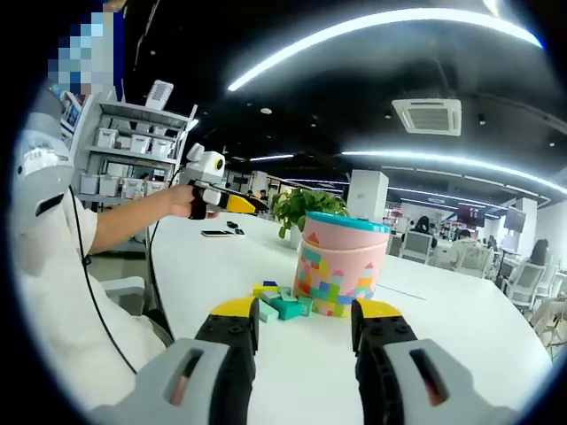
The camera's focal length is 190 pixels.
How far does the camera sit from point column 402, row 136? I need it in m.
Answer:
2.905
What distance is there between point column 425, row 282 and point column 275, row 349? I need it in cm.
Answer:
68.7
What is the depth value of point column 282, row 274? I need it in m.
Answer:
0.542
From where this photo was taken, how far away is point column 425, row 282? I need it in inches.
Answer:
23.9
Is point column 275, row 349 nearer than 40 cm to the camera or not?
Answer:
Yes
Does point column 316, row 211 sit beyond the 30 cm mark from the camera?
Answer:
Yes
